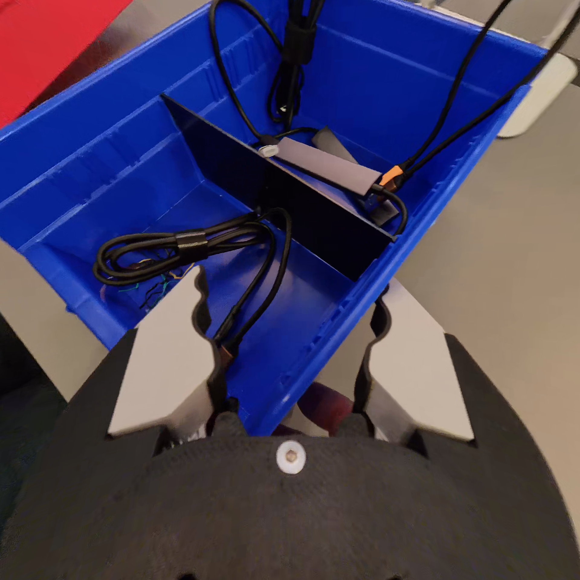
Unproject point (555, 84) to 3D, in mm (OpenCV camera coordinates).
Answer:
(297, -229, 271)

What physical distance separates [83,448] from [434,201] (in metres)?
0.151

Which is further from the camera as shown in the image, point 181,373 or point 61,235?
point 61,235

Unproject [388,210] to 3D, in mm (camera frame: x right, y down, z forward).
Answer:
(82, -66, 203)

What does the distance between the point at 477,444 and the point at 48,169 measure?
23.5 centimetres

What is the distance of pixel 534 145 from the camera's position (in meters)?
0.249

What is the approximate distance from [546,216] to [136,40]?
0.543 meters

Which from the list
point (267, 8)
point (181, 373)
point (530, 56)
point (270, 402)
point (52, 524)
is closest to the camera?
point (52, 524)

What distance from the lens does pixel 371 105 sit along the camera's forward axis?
21.0cm

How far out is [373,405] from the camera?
70 millimetres

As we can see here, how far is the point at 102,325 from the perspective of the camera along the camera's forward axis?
0.139m

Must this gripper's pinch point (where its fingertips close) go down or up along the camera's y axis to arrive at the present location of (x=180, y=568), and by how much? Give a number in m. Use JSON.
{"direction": "down", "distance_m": 0.057}

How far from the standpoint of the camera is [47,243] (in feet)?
0.534

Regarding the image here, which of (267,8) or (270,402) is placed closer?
(270,402)

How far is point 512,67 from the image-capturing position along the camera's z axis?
0.149 metres

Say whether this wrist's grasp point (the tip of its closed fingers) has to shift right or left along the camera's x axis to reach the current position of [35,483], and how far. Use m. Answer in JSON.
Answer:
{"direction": "left", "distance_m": 0.051}

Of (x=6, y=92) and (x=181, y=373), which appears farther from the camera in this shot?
(x=6, y=92)

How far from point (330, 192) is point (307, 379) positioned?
0.588ft

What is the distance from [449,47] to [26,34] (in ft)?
1.167

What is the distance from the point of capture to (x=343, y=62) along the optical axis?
0.659 ft

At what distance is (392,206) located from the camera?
20.5 cm

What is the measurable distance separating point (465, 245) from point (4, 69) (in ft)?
1.439

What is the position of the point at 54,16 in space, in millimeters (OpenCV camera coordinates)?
(-224, -260, 232)

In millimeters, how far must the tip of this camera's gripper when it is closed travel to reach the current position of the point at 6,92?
317

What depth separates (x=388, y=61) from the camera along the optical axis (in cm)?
18.3

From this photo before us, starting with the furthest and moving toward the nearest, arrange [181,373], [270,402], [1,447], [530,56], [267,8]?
[1,447] > [267,8] > [530,56] > [270,402] > [181,373]

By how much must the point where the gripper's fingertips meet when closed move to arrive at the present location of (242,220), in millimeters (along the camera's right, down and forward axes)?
(-37, -39, 35)
